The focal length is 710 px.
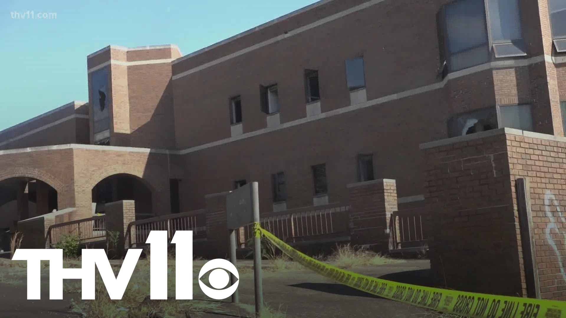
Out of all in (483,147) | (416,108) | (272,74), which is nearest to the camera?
(483,147)

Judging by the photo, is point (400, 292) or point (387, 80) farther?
point (387, 80)

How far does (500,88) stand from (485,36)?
183cm

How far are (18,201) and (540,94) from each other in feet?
92.5

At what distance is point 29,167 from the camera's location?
1278 inches

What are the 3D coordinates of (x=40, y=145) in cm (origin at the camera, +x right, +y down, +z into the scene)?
(-1656, -94, 4859)

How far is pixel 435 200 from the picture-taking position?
998cm

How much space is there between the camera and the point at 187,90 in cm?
3700

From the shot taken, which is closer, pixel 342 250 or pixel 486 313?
pixel 486 313

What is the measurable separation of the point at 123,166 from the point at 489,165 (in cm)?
2681

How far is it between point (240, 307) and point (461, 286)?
2981 millimetres

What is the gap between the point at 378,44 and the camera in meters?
27.9

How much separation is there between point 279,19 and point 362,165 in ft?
26.3

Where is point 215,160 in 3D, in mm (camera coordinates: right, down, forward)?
(-3328, 65, 34812)

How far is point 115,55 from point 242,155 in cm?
1116

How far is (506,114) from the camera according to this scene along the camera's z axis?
23.2 meters

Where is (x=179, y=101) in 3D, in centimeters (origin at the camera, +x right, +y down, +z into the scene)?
(-543, -301, 3738)

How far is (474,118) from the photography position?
23812mm

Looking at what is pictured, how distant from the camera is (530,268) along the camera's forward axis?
8.91 meters

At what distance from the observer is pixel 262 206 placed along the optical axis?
31.9m

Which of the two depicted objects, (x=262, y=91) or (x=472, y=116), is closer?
(x=472, y=116)

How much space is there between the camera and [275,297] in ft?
32.2

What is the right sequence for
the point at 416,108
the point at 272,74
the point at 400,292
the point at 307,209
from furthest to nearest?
the point at 272,74, the point at 416,108, the point at 307,209, the point at 400,292
